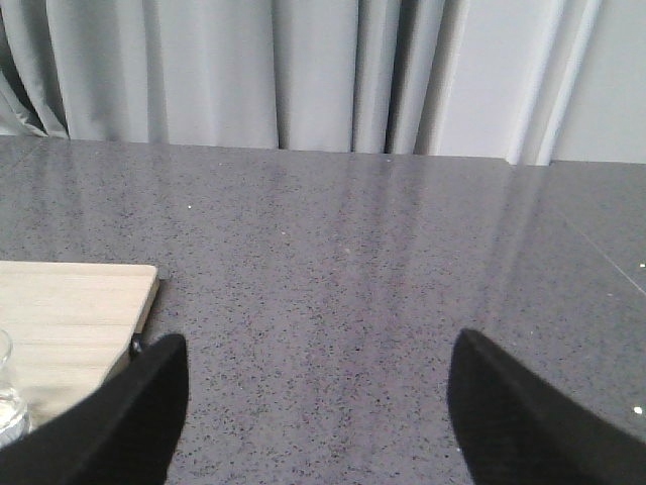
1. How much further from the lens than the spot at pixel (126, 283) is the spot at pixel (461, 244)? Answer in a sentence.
It's 13.6 cm deeper.
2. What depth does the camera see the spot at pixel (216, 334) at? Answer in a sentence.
Its depth is about 38.8 cm.
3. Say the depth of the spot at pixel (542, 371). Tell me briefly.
38.2 cm.
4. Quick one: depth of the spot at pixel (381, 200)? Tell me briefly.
61.9 cm or so.
